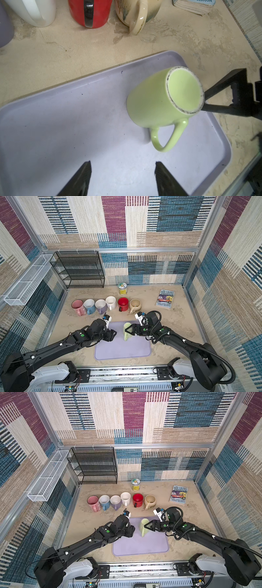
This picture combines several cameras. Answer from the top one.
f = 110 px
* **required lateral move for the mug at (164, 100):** right
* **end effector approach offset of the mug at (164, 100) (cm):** 5.0
